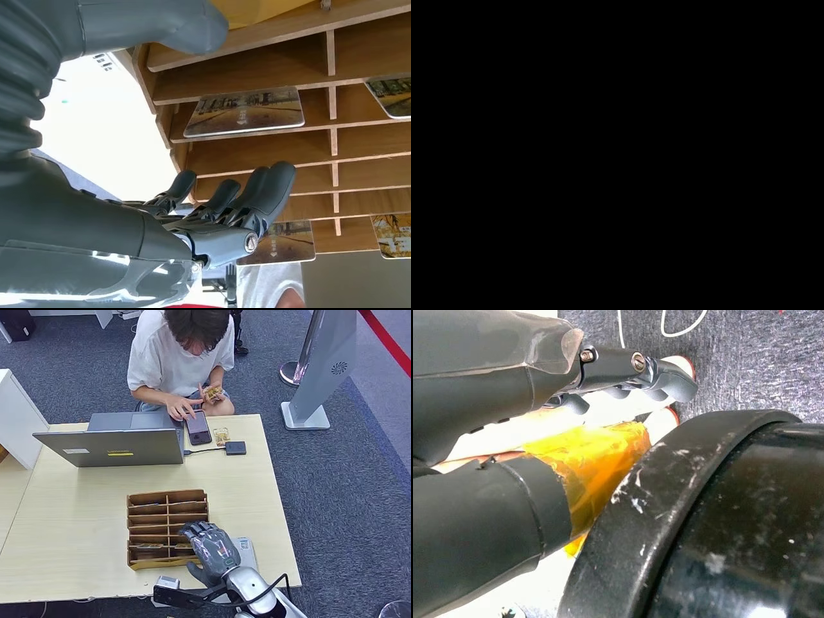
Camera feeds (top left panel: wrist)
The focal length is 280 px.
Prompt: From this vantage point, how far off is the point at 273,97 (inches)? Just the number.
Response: 5.3

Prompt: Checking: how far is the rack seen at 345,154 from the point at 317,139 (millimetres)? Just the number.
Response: 20

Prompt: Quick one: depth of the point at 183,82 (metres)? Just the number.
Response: 0.159

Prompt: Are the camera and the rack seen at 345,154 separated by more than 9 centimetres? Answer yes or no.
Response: Yes.

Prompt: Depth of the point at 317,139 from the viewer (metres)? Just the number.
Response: 0.168

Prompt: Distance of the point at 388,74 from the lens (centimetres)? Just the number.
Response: 12.2

